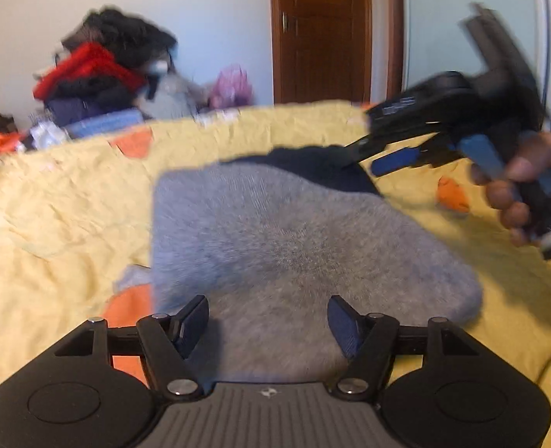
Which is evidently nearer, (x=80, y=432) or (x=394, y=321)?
(x=80, y=432)

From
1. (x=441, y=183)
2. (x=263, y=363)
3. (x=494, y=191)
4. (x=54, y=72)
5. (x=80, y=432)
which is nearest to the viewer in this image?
(x=80, y=432)

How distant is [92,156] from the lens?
0.422m

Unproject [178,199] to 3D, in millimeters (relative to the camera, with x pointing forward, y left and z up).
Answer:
(218, 76, 19)

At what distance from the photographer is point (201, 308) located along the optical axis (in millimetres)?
128

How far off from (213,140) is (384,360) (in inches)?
18.16

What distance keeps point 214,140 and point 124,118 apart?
0.434m

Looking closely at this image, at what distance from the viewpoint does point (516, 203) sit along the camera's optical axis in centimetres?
15.4

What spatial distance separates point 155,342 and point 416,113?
201 mm

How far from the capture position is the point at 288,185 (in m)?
0.237

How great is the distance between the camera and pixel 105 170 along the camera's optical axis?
389 mm

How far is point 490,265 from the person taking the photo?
0.206 metres

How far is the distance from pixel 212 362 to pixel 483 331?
0.586 ft

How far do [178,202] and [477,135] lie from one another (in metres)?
0.232

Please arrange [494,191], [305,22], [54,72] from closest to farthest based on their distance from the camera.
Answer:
[494,191] → [54,72] → [305,22]

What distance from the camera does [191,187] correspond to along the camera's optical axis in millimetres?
230

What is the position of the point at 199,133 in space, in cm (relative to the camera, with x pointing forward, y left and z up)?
(49.5, 13.6, 16.5)

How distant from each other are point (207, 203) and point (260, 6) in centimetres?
231.8

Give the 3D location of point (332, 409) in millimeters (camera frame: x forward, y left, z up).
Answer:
(51, -12, -39)

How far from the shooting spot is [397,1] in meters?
1.001

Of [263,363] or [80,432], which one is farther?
[263,363]

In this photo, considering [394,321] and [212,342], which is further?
[212,342]

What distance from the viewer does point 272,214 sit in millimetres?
208
